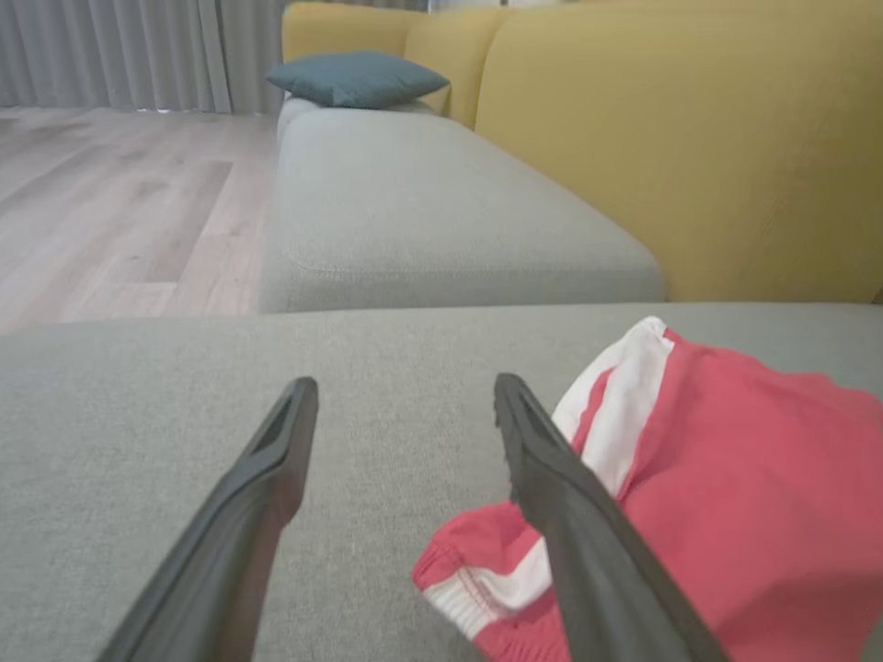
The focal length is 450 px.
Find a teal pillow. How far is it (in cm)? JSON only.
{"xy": [363, 79], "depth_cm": 142.6}
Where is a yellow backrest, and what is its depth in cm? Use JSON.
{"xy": [719, 113], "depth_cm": 58.3}
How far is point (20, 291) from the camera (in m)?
1.044
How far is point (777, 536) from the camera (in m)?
0.164
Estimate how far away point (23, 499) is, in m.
0.212
